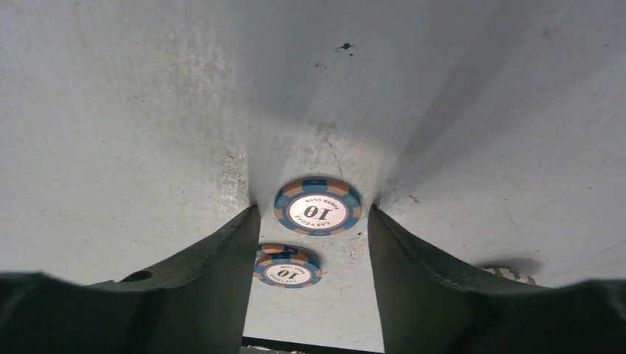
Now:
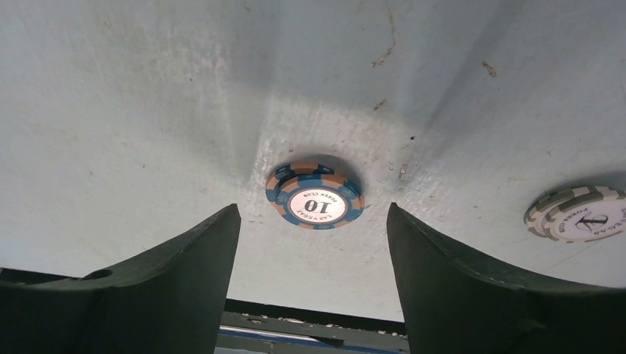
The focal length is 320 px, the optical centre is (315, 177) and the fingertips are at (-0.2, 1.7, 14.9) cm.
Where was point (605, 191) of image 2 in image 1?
[505, 272]
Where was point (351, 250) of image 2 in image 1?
[313, 300]
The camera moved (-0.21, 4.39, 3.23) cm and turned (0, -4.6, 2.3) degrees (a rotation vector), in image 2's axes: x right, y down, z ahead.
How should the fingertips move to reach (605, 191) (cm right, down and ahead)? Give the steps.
Match in image 1: (505, 272)
Lens distortion: small
With the camera's turn undone = (505, 272) rotated by (0, 4.6, -2.3) degrees = (546, 268)
Disparity in y = 268 - 191 = 77 px
Pixels from centre = 268 - 177 = 91 px
Depth = (focal length * move down - pixels from centre * move ahead) / disparity = (320 * 4.39 - 91 * 3.23) / 77 = (1404.8 - 293.93) / 77 = 1110.87 / 77 = 14.4 cm
Right of the camera ~ 13.3 cm
Down from the camera ~ 0.7 cm
From the fingertips = (right, down, depth) - fingertips = (13.3, 0.7, 14.4) - (-0.2, 1.7, 14.9) = (13.5, -1.0, -0.5) cm
If I closed now, would that point be between the fingertips? no
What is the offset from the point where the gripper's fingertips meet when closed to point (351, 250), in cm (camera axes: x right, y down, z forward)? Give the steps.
Match in image 1: (313, 300)
Lens distortion: small
With the camera's turn undone = (313, 300) rotated by (0, 4.6, -2.3) degrees = (344, 300)
Disparity in y = 300 - 250 = 50 px
Pixels from centre = 300 - 177 = 123 px
Depth = (focal length * move down - pixels from centre * move ahead) / disparity = (320 * 4.39 - 123 * 3.23) / 50 = (1404.8 - 397.29) / 50 = 1007.51 / 50 = 20.2 cm
Right of the camera = (x - centre x) * depth / focal length = (351 - 315) * 20.2 / 320 = 2.3 cm
Down from the camera = (y - centre y) * depth / focal length = (250 - 177) * 20.2 / 320 = 4.6 cm
From the fingertips = (right, down, depth) - fingertips = (2.3, 4.6, 20.2) - (-0.2, 1.7, 14.9) = (2.5, 2.9, 5.3) cm
If I closed now, would that point be between the fingertips? no
